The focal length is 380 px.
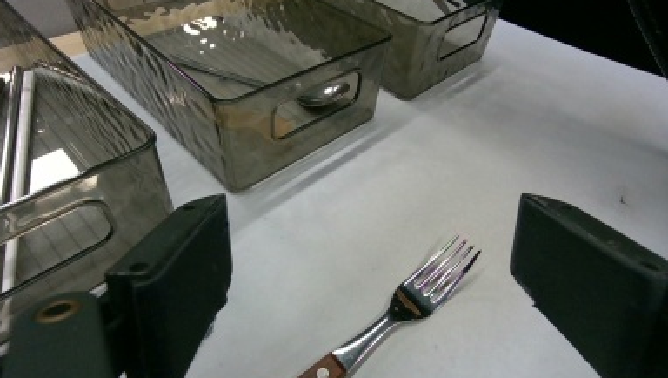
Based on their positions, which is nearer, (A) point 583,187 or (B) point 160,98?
(B) point 160,98

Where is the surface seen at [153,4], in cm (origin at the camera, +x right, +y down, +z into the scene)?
(-18.9, -19.4, 39.8)

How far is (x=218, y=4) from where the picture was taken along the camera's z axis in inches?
17.26

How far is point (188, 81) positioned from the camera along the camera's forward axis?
224mm

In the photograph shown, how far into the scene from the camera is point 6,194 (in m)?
0.245

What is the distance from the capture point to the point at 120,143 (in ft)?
0.770

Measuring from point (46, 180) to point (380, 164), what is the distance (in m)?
0.235

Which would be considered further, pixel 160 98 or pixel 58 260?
pixel 160 98

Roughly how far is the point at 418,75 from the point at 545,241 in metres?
0.290

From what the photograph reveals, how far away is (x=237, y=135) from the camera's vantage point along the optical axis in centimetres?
23.1

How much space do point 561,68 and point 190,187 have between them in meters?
0.436

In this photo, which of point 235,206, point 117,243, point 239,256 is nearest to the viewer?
point 117,243

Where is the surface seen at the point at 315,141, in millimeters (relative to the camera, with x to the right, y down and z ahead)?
(-14, -36, 293)

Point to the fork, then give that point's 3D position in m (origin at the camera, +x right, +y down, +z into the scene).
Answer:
(409, 302), at (0.043, 0.065, 0.215)

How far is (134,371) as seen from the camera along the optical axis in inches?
2.67

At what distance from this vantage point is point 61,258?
0.216 m

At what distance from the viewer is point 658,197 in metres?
0.297

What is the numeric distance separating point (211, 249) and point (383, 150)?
0.239 meters
